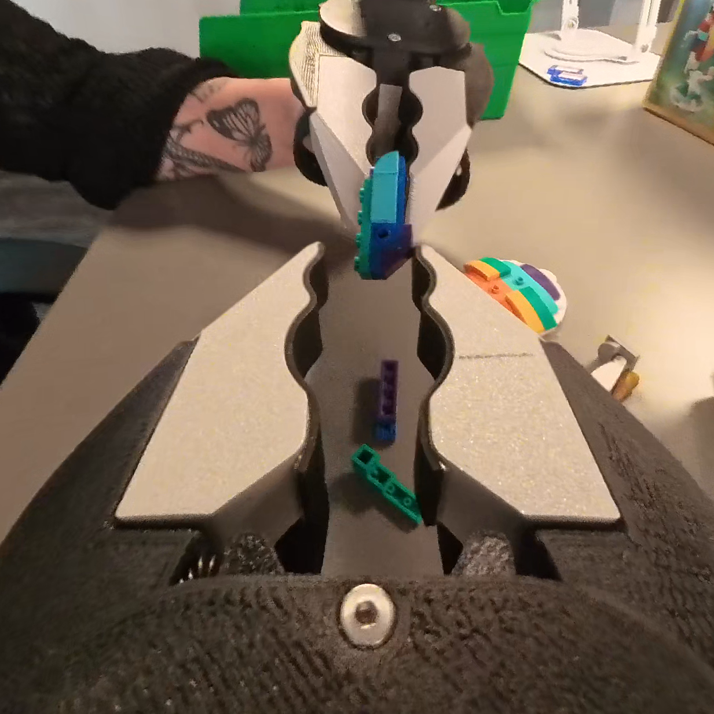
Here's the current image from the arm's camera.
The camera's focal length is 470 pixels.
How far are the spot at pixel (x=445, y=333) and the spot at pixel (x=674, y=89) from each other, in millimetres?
458 millimeters.
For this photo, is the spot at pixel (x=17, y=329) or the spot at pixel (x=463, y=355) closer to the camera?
The spot at pixel (x=463, y=355).
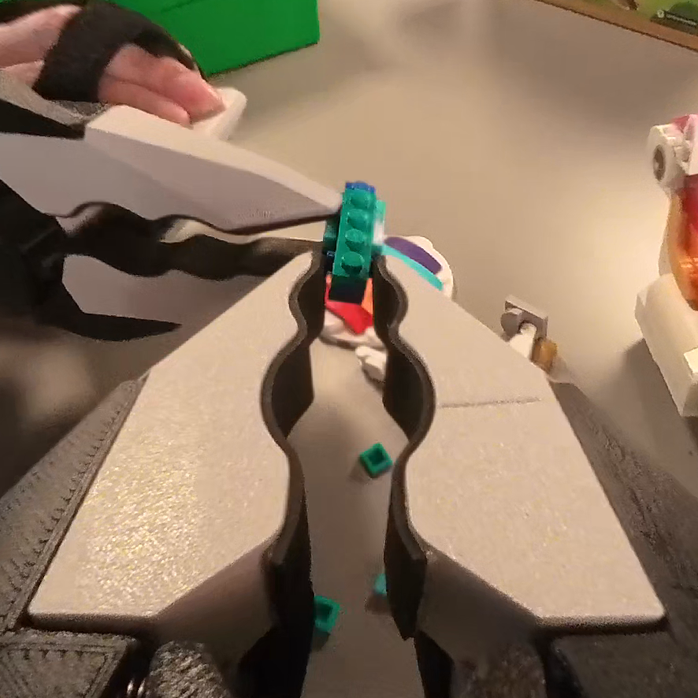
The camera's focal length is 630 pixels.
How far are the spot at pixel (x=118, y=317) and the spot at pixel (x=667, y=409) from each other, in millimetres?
181 millimeters.
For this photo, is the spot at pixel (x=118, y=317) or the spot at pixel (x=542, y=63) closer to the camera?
The spot at pixel (x=118, y=317).
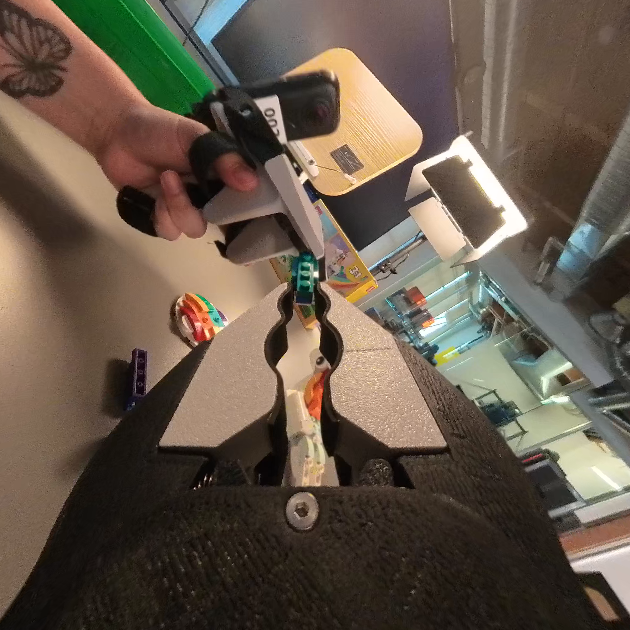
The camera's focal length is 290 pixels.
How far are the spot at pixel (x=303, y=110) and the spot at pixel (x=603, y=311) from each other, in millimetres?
4938 millimeters.
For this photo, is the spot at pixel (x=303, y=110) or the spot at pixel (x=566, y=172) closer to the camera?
The spot at pixel (x=303, y=110).
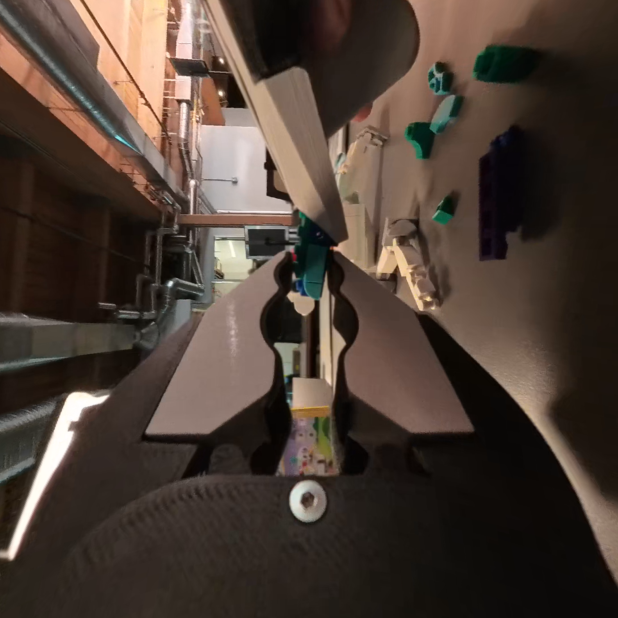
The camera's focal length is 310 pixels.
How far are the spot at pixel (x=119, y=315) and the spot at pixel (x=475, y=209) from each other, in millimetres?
4290 millimeters.
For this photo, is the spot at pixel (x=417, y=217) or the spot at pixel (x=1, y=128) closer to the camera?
The spot at pixel (x=417, y=217).
